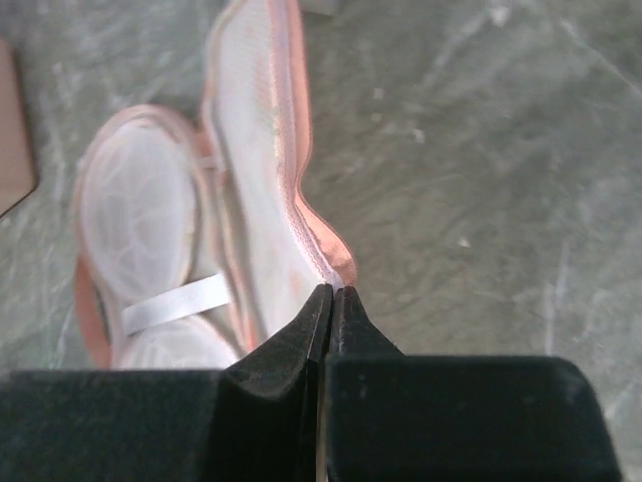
**Depth estimate for pixel (162, 122), please. Measure in inches. Tell me briefly.**
13.9 in or so.

**At what distance from the camera does pixel (83, 244) appear, in inches? Tell me briefly.**
Maybe 16.3 in.

**What's the z-distance of pixel (519, 338) from the camera, in inches? Tell me briefly.**
Depth: 8.7 in.

**Is it the case that pixel (355, 195) is closer to the camera than pixel (216, 198)? Reply YES or NO.**
YES.

**Need the closer of pixel (10, 47) and pixel (456, 240) to the camera. Answer in a sentence.**
Pixel (456, 240) is the nearer one.

**What is the true 3D distance from pixel (355, 195) to pixel (216, 198), in inches? Tell me briefly.**
Somewhere around 4.4 in.

